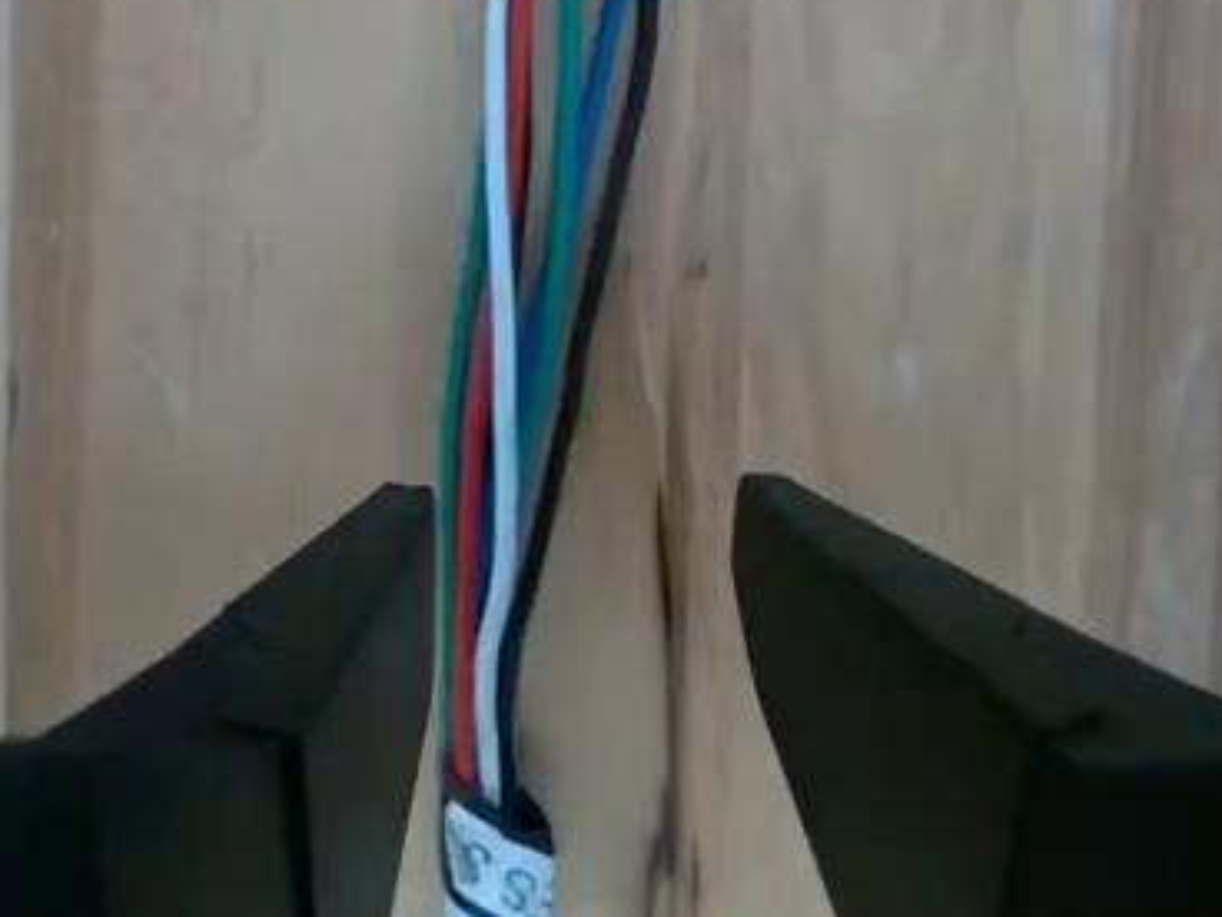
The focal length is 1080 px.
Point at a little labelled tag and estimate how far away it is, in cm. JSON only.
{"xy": [503, 872], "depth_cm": 12.8}
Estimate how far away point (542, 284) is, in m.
0.13
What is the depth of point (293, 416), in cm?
12.7
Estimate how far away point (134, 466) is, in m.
0.13
